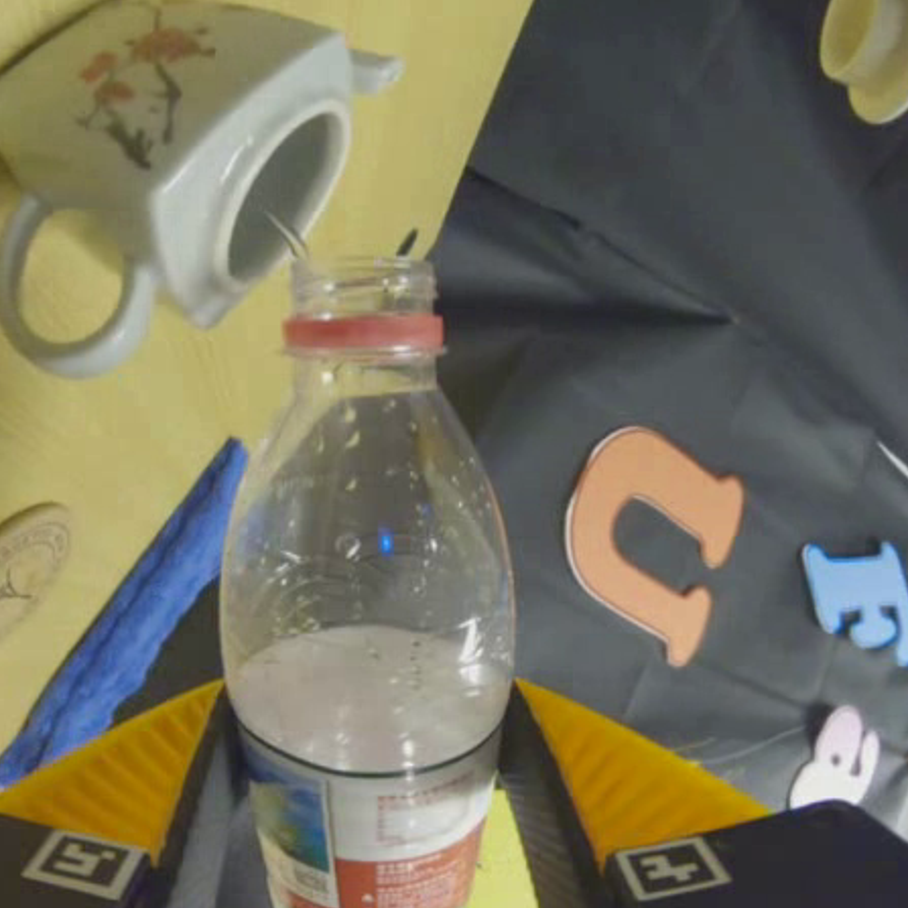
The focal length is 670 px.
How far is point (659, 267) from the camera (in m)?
0.790
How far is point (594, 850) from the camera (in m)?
0.077
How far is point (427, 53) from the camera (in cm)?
37.2
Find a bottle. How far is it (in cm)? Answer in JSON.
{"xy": [364, 600], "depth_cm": 10.8}
